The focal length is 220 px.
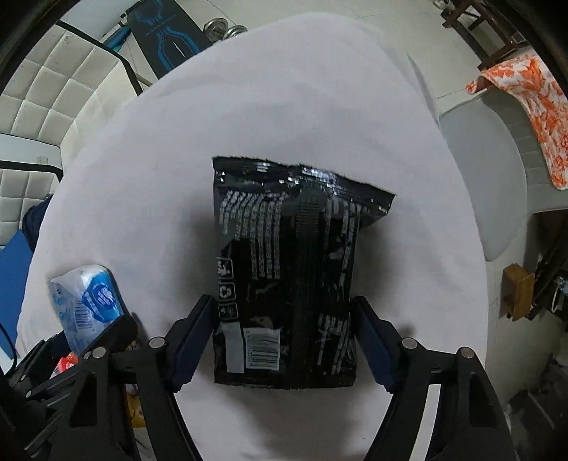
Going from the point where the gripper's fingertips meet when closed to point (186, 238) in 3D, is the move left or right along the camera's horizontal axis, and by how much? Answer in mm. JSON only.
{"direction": "left", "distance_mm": 52}

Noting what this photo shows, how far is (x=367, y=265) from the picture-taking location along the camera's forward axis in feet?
0.349

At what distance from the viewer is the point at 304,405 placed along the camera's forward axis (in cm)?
12.8

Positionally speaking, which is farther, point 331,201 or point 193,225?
point 193,225

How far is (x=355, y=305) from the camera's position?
0.333 feet

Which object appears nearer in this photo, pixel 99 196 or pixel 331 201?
pixel 331 201

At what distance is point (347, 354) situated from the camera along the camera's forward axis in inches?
4.05

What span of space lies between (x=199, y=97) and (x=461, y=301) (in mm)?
208

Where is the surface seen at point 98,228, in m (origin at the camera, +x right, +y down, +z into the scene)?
(-0.126, -0.009, 0.110)

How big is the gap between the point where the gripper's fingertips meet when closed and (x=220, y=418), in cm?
13.5

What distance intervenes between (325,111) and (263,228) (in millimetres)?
66

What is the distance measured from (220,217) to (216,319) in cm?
5.4

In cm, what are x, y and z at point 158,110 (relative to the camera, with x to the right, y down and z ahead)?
(-7.3, -7.7, 9.6)

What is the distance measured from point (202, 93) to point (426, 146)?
0.127m

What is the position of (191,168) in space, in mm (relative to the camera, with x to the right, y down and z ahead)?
(-47, -37, 101)

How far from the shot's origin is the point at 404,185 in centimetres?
9.7

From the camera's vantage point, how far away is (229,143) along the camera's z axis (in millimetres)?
98

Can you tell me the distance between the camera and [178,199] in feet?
0.343

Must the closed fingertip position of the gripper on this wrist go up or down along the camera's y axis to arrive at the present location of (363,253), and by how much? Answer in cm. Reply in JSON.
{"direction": "up", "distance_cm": 3.0}

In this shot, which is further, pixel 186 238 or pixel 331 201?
pixel 186 238

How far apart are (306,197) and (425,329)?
0.382 ft

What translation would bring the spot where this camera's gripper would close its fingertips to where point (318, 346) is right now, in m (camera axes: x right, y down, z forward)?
(0.017, 0.017, -0.028)

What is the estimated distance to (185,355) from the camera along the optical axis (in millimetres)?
71

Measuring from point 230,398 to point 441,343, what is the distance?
0.163m

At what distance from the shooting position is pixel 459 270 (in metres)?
0.105
